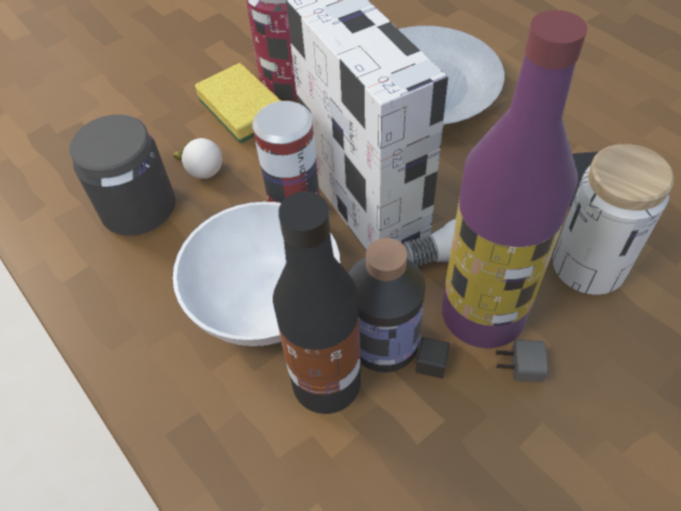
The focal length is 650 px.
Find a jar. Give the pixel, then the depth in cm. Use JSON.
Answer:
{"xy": [122, 174], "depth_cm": 60.1}

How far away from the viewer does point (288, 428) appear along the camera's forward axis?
544 millimetres

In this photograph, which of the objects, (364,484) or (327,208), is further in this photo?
(364,484)

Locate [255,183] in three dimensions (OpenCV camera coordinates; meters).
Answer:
(-0.092, -0.078, 0.708)

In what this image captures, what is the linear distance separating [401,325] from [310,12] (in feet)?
0.874

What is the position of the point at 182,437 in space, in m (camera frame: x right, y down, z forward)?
(-0.132, 0.152, 0.543)

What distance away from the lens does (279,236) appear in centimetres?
63.3

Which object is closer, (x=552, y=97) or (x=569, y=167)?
(x=552, y=97)

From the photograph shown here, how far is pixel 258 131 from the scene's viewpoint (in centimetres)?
56.5

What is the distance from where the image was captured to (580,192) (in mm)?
542

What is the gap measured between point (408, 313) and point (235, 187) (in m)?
0.290

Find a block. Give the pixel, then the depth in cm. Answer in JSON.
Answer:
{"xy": [432, 358], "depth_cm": 55.0}

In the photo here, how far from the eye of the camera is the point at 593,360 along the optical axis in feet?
1.869

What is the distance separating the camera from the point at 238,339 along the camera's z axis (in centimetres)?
53.1

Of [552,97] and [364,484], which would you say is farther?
[364,484]

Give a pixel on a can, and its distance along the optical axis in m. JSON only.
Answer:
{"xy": [286, 149], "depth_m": 0.565}

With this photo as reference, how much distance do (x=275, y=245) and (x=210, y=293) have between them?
0.078m

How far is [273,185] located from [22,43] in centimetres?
51.0

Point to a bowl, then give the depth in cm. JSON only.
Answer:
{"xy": [234, 274], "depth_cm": 63.0}

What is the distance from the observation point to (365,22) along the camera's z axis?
1.724 ft

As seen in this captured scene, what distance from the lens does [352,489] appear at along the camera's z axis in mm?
513
